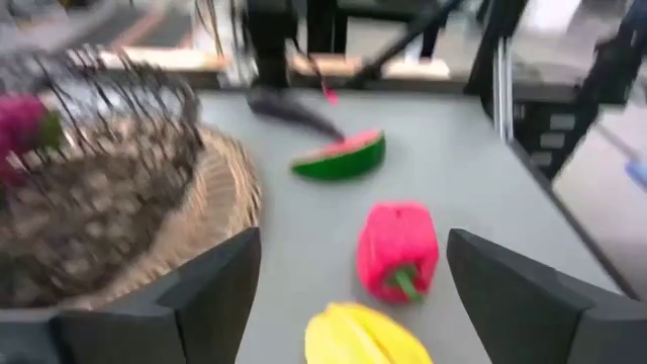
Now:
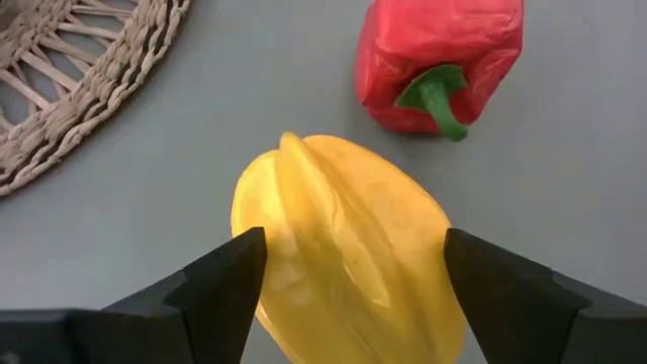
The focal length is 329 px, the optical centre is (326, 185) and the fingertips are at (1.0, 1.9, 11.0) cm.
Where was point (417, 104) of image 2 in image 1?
[394, 284]
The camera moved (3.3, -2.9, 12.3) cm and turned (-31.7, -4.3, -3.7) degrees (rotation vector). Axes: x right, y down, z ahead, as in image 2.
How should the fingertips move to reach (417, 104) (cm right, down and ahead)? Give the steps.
Match in image 1: (394, 284)
Lens distortion: small
Corrected for the turn = (394, 284) rotated by (31.7, 4.3, 3.7) degrees = (419, 102)
Shift in x = 419 - 417 = 2 px, too small to triangulate
Estimated depth ≈ 13.7 cm
Right of the camera = (x - centre x) × depth / focal length = (417 - 326) × 13.7 / 329 = 3.8 cm
Down from the camera = (y - centre y) × depth / focal length = (104 - 185) × 13.7 / 329 = -3.4 cm
Offset = (right, down, depth) - fingertips = (3.8, -3.4, 13.7) - (1.0, 1.9, 11.0) = (2.8, -5.3, 2.7) cm
If I closed now, would that point be between the fingertips? no
